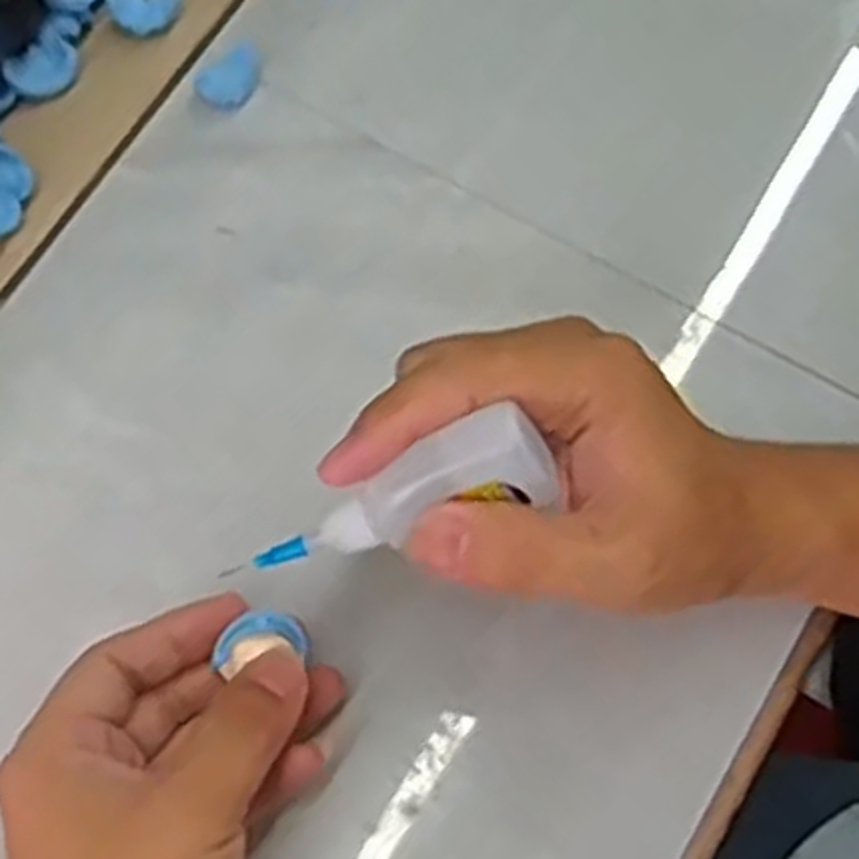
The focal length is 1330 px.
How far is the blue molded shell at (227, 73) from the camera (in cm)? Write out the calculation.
Edges: (233, 46), (233, 111)
True span ≈ 2.6 cm
Span in the image = 111 - 46 = 65 px
Depth = focal length * true span / span in the image = 1330 * 2.6 / 65 = 53.2 cm
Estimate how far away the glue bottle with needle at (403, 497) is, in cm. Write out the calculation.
Edges: (248, 567), (561, 478)
True span ≈ 9.2 cm
Span in the image = sqrt((561 - 248)^2 + (567 - 478)^2) = 325 px
Depth = focal length * true span / span in the image = 1330 * 9.2 / 325 = 37.6 cm
